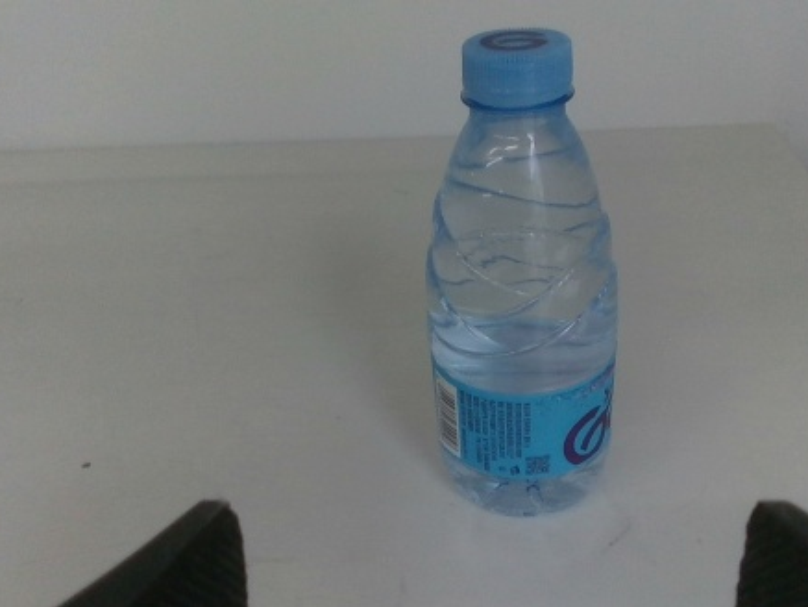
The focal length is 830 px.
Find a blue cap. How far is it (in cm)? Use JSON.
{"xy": [516, 61], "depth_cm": 22.3}
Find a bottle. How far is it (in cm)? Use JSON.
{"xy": [520, 276], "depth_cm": 25.1}
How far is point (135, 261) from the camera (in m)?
0.47
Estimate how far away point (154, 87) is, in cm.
59.6
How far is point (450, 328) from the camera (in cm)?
27.0
